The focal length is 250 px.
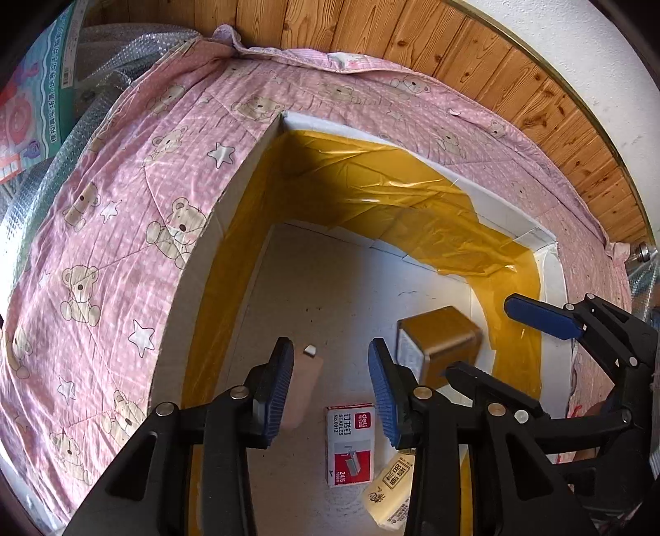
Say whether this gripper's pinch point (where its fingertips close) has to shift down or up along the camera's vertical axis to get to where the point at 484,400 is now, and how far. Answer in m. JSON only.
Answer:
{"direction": "down", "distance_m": 0.019}

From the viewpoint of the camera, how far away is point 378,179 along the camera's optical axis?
0.479 feet

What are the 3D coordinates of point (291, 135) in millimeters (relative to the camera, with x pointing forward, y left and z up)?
(122, 21, 79)

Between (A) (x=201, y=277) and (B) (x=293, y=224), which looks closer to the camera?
(A) (x=201, y=277)

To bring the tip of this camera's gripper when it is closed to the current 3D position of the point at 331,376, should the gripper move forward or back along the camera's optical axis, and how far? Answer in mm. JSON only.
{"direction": "forward", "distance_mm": 59}

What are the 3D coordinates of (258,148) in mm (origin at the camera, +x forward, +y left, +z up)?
(107, 34, 63)

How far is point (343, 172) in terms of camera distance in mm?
146

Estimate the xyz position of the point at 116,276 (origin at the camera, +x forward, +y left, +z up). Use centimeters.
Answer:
(16.4, 18.8, 0.3)

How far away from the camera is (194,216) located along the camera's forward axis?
0.199 meters

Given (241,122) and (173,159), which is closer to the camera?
(173,159)

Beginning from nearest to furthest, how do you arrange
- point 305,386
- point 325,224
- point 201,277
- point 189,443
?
point 189,443 < point 201,277 < point 305,386 < point 325,224

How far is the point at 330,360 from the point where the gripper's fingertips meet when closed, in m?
0.069

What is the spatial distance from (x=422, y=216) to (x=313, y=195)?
0.079 metres

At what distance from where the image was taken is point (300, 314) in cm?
19.9

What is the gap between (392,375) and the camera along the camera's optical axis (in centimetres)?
8.9

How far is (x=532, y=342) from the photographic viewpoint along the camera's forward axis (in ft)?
0.473

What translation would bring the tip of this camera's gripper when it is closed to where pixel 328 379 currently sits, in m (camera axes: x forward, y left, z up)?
(0.058, 0.000, -0.044)

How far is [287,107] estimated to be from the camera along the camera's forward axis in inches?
10.14

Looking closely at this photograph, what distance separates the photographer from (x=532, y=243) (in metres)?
0.151

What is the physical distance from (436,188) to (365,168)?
4.5cm

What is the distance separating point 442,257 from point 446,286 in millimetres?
40

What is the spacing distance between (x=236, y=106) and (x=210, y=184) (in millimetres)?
126

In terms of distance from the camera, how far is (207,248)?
0.092 metres

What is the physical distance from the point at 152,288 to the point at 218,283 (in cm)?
11.4

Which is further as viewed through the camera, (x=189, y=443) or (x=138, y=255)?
(x=138, y=255)

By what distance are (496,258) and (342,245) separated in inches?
5.51

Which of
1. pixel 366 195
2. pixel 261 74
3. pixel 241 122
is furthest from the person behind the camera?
pixel 261 74
